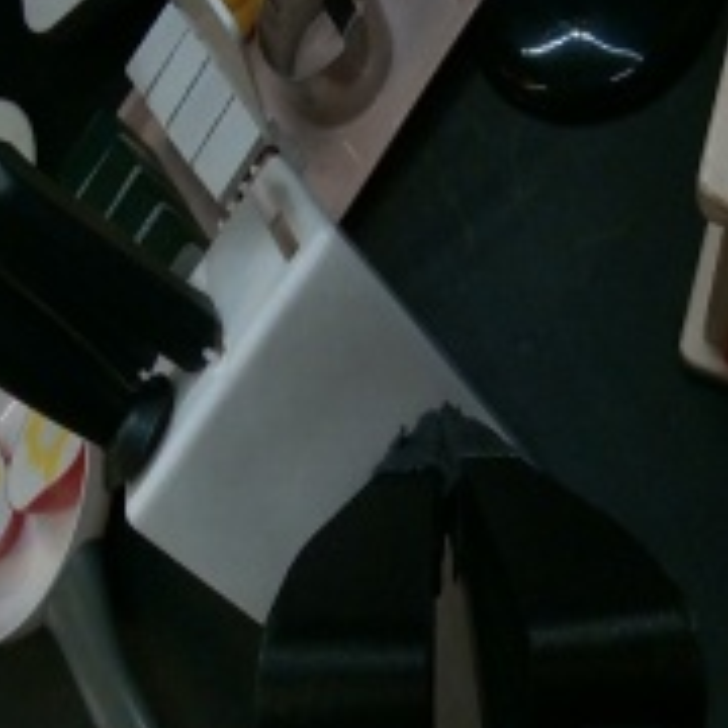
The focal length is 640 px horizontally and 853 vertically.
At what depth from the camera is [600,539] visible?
3.33 inches

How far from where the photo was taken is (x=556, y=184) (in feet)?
0.841

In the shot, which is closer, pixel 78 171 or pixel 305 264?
pixel 305 264

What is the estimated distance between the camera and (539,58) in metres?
0.258

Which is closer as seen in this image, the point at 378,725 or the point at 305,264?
the point at 378,725

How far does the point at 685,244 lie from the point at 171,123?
22.0 centimetres

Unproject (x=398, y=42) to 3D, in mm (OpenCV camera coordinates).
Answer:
(16, -110, 288)

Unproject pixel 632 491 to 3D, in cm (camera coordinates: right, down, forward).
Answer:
(9.7, 3.5, 22.3)

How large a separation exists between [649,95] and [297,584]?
230 millimetres

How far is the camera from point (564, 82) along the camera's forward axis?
253 mm

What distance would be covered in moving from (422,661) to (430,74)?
0.754ft

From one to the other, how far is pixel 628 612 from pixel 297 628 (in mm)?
39

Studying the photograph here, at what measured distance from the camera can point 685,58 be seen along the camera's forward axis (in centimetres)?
24.4

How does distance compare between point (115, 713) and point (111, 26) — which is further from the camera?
point (111, 26)

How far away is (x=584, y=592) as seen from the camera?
0.075m

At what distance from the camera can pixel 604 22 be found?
250mm

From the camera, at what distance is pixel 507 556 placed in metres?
0.085
